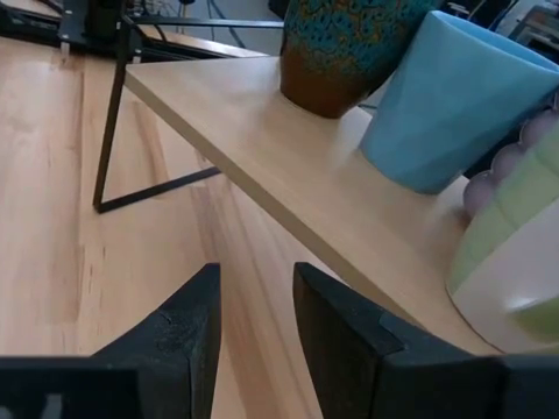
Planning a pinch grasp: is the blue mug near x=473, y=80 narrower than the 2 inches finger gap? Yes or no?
No
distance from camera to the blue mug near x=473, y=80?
I'd say 220 millimeters.
